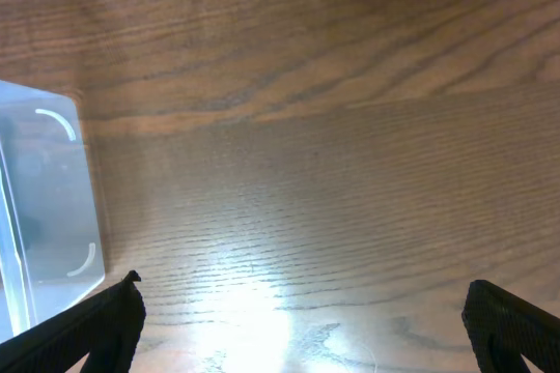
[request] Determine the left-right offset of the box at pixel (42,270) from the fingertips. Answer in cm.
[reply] Left 23.5 cm
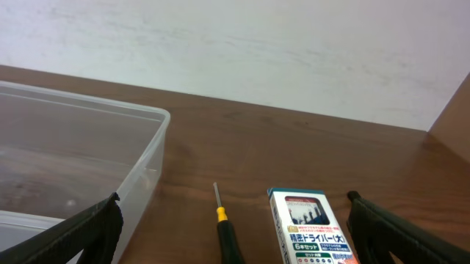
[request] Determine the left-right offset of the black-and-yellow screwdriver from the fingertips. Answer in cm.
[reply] Left 0.6 cm
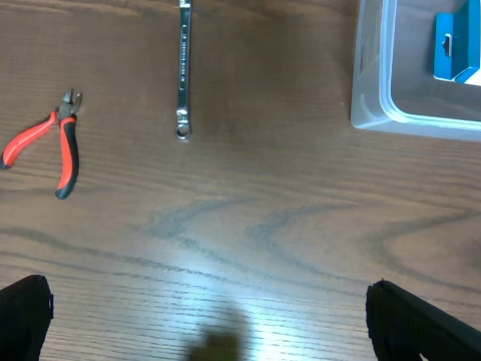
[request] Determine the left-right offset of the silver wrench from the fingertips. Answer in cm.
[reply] Left 2.6 cm
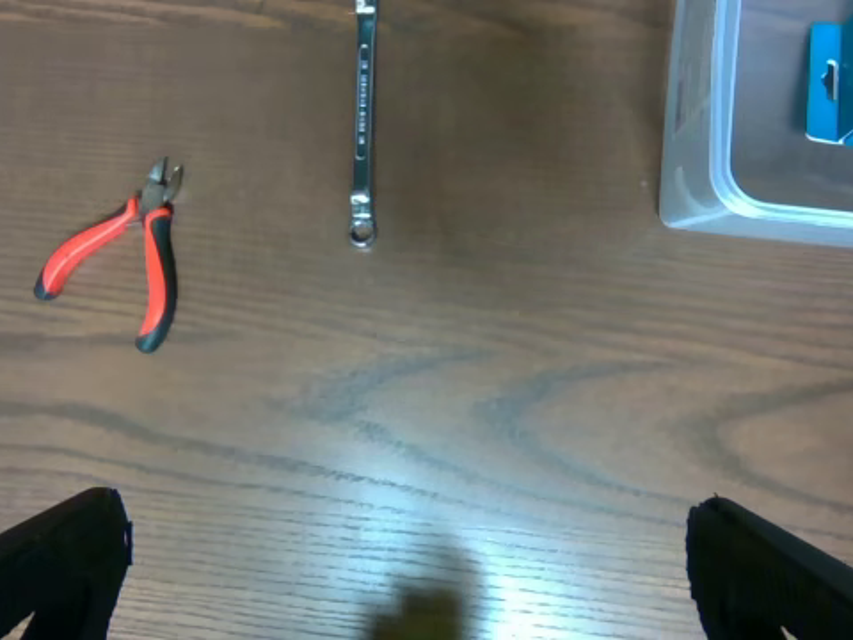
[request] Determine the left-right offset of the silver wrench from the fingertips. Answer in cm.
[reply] Left 2.6 cm
